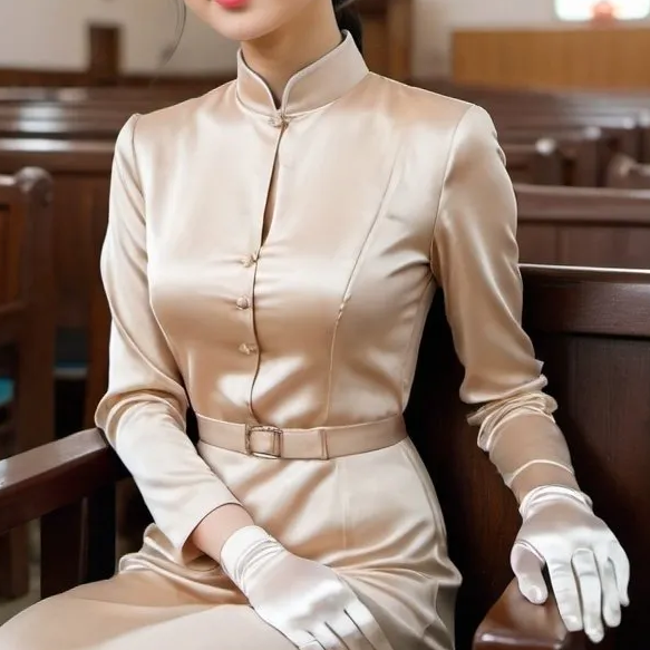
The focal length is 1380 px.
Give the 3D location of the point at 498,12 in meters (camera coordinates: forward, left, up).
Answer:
(15.86, -2.02, 3.62)

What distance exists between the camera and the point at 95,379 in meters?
2.56

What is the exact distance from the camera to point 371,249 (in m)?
1.35

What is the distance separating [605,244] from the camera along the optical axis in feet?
7.11

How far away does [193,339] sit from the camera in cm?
141

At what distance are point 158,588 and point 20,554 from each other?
152 centimetres

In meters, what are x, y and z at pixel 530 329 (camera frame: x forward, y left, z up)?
(1.49, -0.22, 0.00)

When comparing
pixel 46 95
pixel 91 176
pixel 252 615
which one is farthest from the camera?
pixel 46 95

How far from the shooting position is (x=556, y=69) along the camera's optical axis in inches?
616

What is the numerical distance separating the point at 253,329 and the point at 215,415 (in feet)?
0.37

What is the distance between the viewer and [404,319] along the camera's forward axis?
4.57ft

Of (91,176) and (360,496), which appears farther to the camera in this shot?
(91,176)

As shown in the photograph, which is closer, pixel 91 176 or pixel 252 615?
pixel 252 615

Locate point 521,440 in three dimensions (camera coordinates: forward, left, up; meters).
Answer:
(1.36, -0.19, -0.11)

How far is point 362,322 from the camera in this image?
136cm

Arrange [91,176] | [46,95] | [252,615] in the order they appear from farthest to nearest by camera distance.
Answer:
[46,95], [91,176], [252,615]

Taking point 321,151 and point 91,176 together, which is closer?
point 321,151

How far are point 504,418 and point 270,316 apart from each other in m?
0.26

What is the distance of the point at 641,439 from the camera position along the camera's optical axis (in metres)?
1.45

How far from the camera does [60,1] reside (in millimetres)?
13899

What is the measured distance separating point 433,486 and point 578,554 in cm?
34

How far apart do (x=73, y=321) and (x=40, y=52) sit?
36.5 ft

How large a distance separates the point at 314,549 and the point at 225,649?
0.18m
